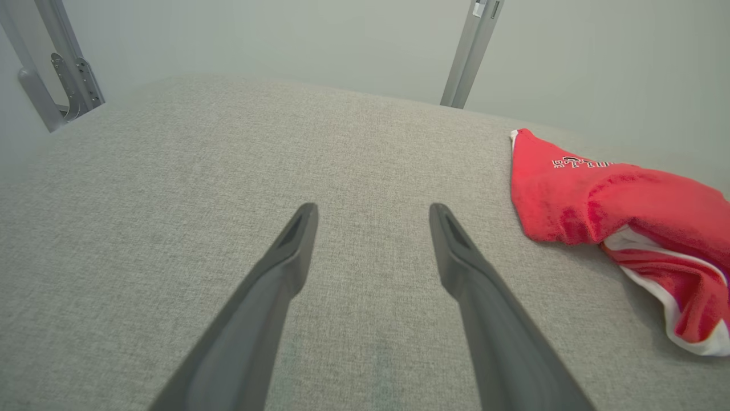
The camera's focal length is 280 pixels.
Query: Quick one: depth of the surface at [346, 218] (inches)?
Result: 8.3 inches
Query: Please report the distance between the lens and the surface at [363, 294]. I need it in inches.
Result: 6.8 inches
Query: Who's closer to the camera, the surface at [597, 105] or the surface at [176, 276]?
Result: The surface at [176, 276]
